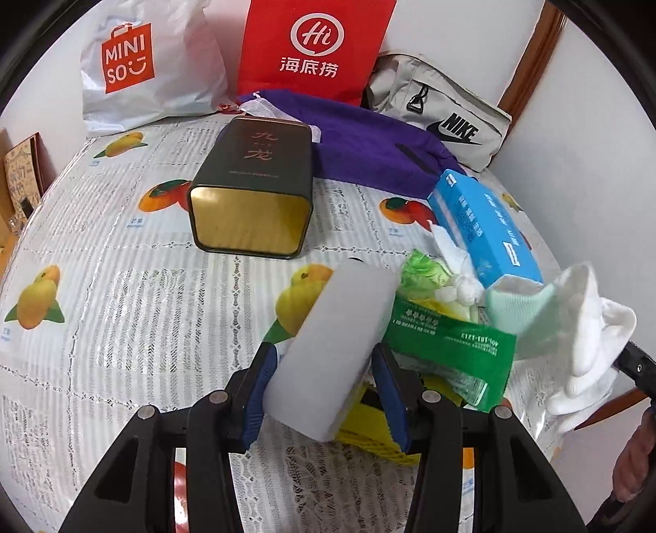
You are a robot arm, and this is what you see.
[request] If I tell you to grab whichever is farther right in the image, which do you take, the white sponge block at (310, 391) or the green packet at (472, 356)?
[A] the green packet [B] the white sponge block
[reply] A
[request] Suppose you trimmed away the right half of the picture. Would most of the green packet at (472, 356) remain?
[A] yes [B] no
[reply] B
